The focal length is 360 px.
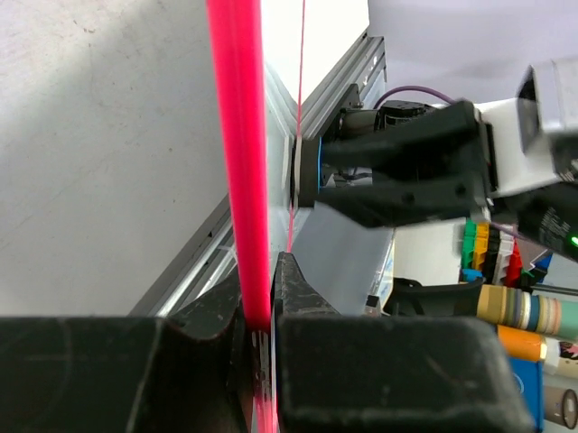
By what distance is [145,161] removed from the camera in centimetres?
24.0

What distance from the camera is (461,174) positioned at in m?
0.233

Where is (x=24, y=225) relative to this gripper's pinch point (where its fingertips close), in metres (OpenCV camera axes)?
(-0.126, -0.014, 0.029)

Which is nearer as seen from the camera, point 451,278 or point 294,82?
point 294,82

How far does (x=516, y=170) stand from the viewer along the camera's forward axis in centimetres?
22.3

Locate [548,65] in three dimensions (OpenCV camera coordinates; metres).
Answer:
(0.144, -0.083, 0.189)

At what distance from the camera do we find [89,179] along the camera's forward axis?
20.6 cm

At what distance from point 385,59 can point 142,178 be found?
25.79 inches

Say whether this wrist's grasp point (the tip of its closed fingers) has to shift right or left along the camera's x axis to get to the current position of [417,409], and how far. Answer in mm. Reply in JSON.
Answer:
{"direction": "right", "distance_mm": 16}

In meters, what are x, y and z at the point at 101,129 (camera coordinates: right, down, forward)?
(-0.107, -0.054, 0.209)

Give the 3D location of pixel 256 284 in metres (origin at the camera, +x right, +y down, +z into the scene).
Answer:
(-0.006, 0.014, 0.078)

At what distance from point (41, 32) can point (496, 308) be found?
244.2 cm

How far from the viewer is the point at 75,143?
0.196 metres

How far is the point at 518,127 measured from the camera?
0.730 feet

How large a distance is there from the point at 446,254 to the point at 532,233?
8.929 feet

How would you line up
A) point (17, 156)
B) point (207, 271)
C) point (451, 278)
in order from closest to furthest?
point (17, 156) → point (207, 271) → point (451, 278)

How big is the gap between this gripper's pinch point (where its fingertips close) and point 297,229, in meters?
0.314

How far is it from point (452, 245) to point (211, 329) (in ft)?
9.905

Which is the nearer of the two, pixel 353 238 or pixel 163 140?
pixel 163 140

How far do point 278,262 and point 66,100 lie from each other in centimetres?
15.3

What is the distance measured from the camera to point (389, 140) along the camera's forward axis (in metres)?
0.259

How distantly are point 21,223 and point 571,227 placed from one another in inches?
13.18

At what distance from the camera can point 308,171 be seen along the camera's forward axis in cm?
26.0

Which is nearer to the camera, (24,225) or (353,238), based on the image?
(24,225)

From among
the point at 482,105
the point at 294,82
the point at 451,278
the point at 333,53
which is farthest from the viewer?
the point at 451,278

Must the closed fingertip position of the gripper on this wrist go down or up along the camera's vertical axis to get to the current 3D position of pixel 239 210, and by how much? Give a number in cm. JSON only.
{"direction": "up", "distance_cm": 1.8}

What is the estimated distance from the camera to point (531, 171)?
0.218 m
